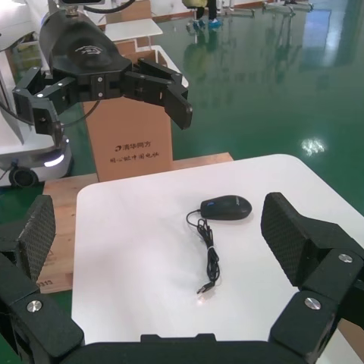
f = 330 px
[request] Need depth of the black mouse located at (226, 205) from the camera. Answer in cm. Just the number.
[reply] 66.7
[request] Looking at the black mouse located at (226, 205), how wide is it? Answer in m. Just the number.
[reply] 0.050
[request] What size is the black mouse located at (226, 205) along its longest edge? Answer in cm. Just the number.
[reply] 10.3
